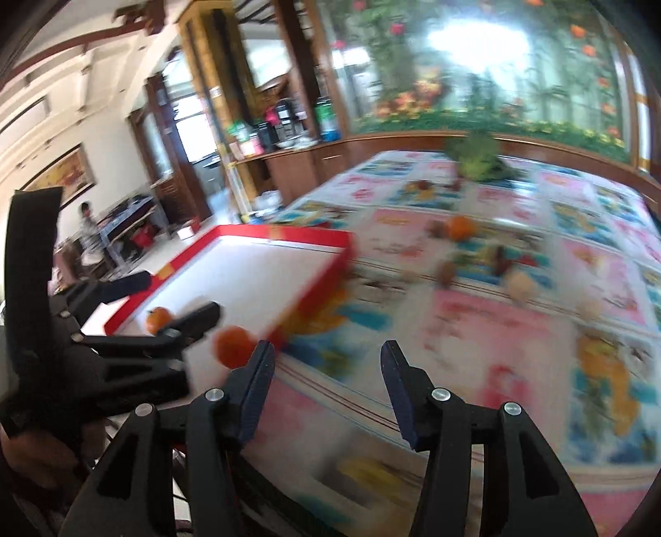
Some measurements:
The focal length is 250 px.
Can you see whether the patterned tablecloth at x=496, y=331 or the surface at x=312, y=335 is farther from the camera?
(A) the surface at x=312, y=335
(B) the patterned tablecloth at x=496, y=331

(A)

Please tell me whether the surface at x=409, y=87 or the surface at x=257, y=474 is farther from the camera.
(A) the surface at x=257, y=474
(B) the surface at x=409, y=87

(B)

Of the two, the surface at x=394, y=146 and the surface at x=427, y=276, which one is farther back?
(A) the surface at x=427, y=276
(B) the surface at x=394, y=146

(B)

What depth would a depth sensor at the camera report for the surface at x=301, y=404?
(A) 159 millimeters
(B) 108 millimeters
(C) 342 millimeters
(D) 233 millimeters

(A)

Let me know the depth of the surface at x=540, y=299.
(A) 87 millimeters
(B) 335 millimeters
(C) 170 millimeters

(C)

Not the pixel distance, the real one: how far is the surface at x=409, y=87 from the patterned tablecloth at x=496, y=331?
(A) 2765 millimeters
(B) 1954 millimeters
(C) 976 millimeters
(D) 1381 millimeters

(D)

